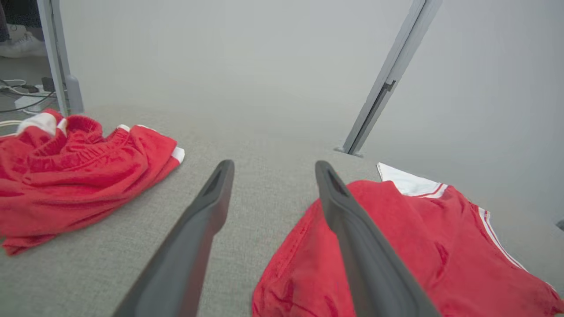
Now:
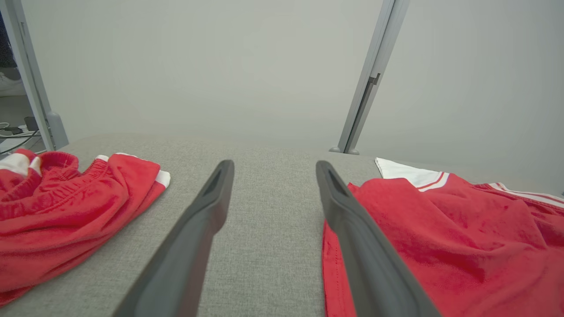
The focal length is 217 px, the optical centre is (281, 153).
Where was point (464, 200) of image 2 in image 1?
[455, 213]
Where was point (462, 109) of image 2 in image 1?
[471, 126]
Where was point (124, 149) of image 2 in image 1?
[142, 122]
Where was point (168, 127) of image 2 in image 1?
[181, 105]
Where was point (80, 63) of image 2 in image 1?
[104, 31]
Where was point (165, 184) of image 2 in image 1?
[180, 159]
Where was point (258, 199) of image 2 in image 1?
[264, 185]
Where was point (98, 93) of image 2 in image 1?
[117, 63]
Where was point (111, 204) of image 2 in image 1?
[132, 171]
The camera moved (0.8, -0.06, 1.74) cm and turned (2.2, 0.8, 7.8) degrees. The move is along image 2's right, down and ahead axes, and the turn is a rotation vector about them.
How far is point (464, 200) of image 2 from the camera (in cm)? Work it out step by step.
Match in image 1: (455, 213)
Lens distortion: small
With the camera's turn undone = (455, 213) rotated by (-2.2, -0.8, -7.8) degrees = (459, 197)
Shift in x = 459 - 464 = -5 px, too small to triangulate
Depth: about 26.7 cm
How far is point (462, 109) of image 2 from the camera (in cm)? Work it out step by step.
Match in image 1: (471, 126)
Lens distortion: too large to triangulate
Depth: about 69.5 cm
